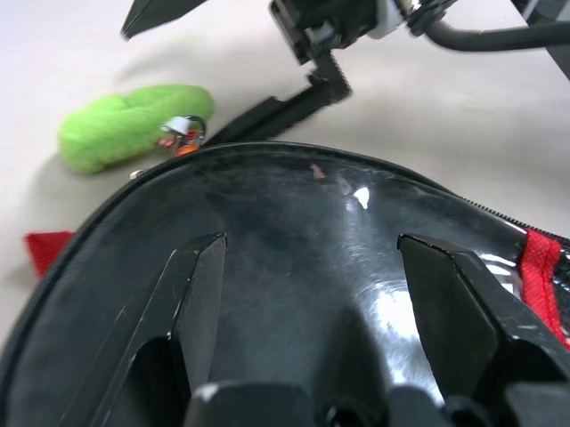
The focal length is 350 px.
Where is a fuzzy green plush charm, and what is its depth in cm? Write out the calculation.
Location: (116, 129)
Endpoints: (60, 150), (206, 92)
Span in pixels = √((206 − 60)² + (150 − 92)²) = 157 px
True span ≈ 8.0 cm
Distance = focal length × true span / span in pixels = 350 × 8.0 / 157 = 17.8 cm
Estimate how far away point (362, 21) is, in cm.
14.7
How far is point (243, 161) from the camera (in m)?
0.146
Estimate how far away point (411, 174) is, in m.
0.153
